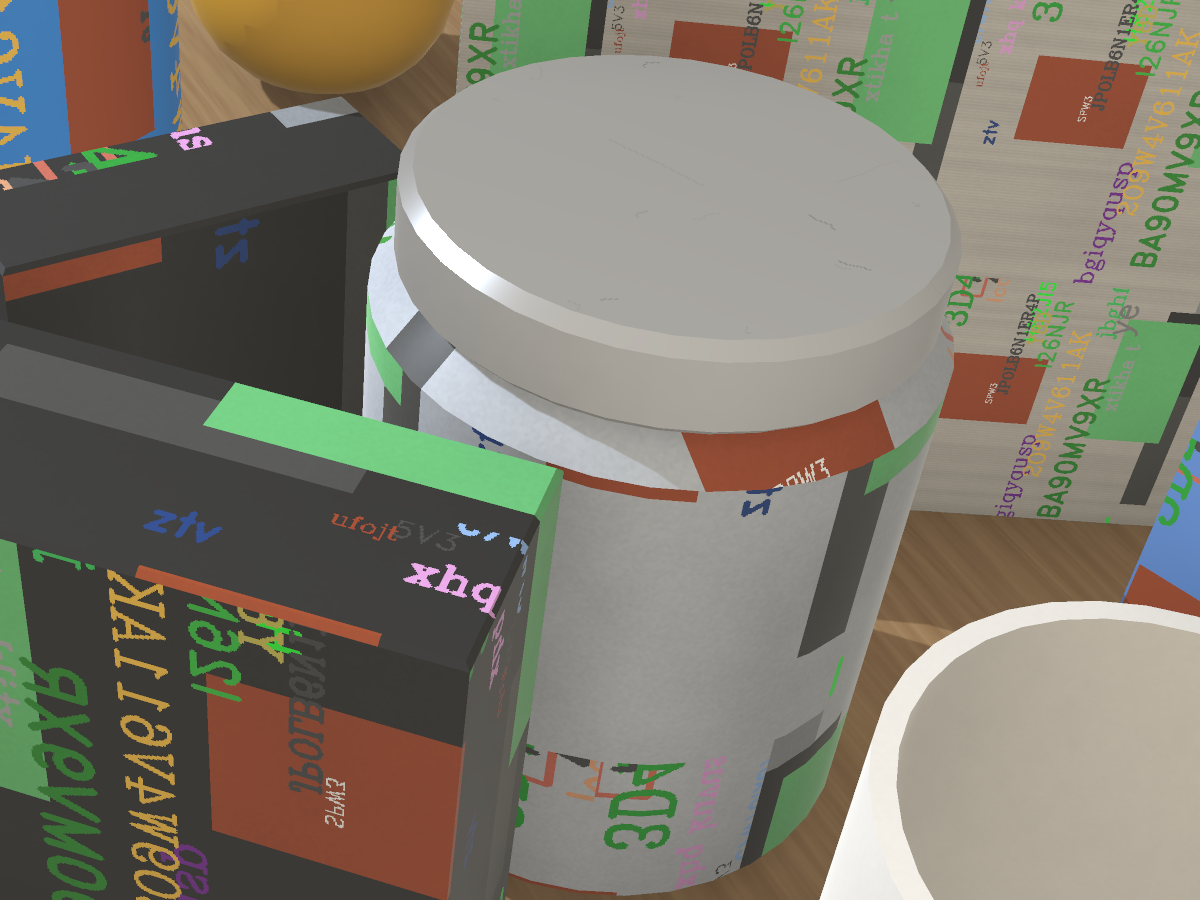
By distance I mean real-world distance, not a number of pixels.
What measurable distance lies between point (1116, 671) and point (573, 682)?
0.245ft

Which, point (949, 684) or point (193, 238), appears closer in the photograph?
point (949, 684)

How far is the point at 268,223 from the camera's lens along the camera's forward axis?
278 millimetres

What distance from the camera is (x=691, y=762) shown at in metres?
0.25

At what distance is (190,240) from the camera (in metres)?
0.27

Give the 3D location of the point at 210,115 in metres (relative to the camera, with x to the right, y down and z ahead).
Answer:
(-0.104, -0.089, 0.458)

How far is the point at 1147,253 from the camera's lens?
324mm

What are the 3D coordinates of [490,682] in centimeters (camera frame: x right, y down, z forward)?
(-1.3, 2.8, 20.3)

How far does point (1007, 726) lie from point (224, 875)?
0.10m

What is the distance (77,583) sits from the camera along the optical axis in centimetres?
19.6

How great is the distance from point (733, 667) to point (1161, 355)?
5.63 inches

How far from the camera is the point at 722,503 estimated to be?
22.1cm

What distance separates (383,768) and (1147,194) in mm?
190

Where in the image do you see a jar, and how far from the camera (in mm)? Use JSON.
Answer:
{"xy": [683, 421], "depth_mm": 216}

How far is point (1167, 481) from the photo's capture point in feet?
1.18

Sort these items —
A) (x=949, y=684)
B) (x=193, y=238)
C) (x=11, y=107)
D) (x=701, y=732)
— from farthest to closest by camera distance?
1. (x=11, y=107)
2. (x=193, y=238)
3. (x=701, y=732)
4. (x=949, y=684)

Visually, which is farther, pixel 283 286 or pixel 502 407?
pixel 283 286

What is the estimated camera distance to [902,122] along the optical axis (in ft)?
1.00
